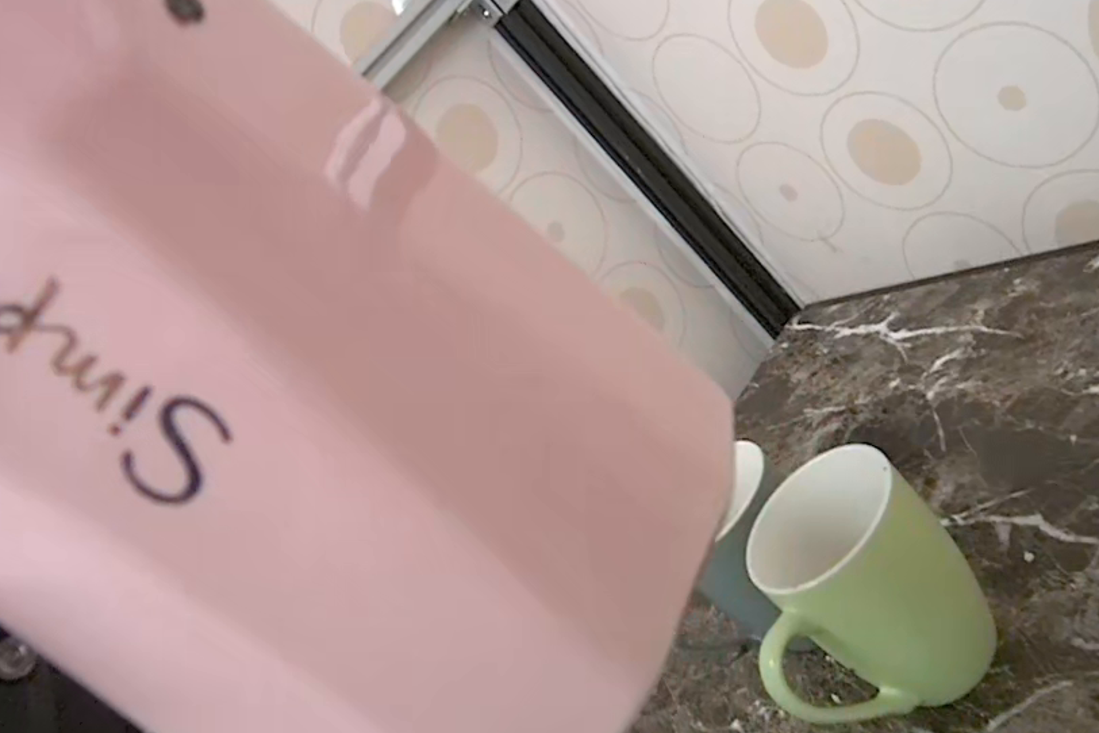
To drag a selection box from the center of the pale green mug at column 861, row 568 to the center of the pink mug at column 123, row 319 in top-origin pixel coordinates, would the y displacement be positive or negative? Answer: Negative.
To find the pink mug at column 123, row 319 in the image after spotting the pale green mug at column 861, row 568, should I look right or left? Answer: Left.
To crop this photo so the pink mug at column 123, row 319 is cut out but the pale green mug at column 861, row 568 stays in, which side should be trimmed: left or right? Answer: Left.
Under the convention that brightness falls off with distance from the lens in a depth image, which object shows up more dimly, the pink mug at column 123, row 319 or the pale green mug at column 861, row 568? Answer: The pale green mug.
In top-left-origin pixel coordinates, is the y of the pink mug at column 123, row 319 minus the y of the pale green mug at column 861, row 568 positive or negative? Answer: Negative.
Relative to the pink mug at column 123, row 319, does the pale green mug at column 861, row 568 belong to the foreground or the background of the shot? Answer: The background.
